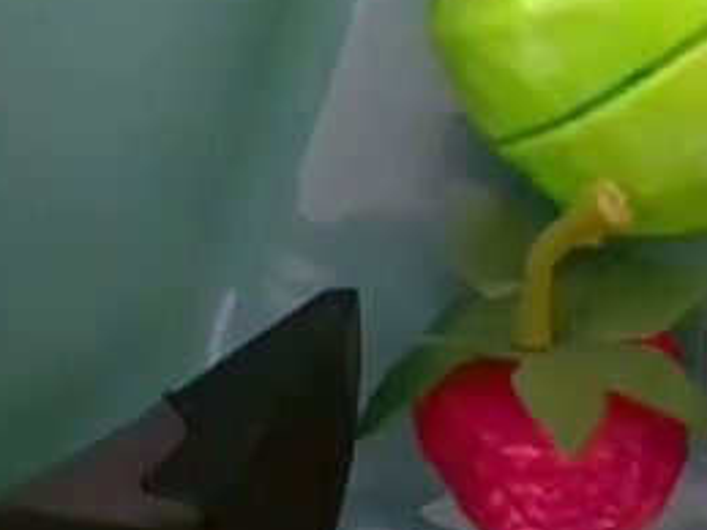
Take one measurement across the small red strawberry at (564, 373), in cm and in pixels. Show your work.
Real size ≈ 3.5 cm
Opposite edges: (475, 523), (633, 261)
Size in the image = √((633 − 475)² + (523 − 261)²) = 306 px
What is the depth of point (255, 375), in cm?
7.8
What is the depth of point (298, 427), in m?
0.077
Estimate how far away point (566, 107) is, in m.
0.086
